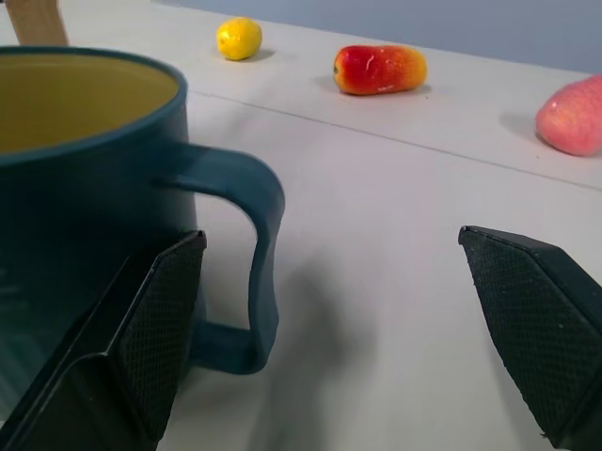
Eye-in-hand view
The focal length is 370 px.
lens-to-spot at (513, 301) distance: 7.8 centimetres.
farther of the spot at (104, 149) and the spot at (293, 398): The spot at (293, 398).
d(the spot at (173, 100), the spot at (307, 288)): 10.7 centimetres.
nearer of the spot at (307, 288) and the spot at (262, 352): The spot at (262, 352).
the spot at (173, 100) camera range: 8.7 centimetres.
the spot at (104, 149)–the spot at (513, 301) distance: 8.8 centimetres.
